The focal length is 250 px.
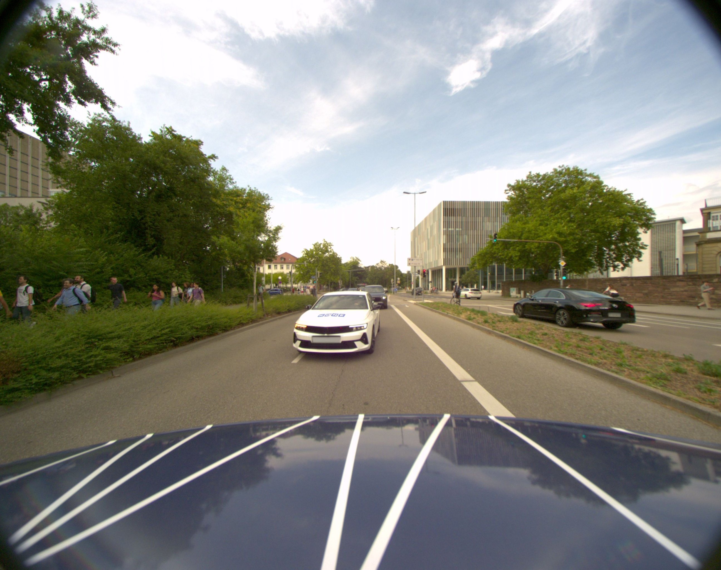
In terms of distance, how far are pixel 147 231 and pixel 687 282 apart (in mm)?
36908

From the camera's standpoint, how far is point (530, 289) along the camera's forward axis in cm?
3290

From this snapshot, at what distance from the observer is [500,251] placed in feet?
98.8

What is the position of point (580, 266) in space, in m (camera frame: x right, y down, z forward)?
(25.13, -2.46, 29.11)

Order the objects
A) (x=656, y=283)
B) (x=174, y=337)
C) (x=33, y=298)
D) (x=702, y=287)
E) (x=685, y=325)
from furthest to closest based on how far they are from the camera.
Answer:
(x=656, y=283) > (x=702, y=287) > (x=685, y=325) > (x=33, y=298) > (x=174, y=337)

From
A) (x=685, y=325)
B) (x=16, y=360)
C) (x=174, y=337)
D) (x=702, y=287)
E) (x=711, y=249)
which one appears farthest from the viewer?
(x=711, y=249)

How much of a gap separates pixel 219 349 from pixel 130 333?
2120 millimetres

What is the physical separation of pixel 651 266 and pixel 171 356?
69.9 meters

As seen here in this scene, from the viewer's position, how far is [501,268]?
7510 centimetres

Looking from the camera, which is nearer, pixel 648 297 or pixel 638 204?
pixel 648 297

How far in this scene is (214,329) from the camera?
7624 mm

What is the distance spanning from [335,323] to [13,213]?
51905mm

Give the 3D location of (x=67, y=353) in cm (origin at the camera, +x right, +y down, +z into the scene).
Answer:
(-489, 108, 421)

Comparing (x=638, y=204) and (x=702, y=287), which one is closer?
(x=702, y=287)

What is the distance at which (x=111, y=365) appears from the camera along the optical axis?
173 inches

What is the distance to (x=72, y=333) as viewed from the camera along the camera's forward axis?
15.0 feet

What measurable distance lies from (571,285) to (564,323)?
22520 millimetres

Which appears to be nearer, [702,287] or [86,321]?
[86,321]

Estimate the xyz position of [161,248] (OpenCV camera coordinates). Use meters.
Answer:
(-13.45, -2.60, 16.98)

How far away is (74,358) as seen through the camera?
422 cm

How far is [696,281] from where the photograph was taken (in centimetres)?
1763

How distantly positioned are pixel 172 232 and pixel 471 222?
261ft

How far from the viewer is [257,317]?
12057 millimetres
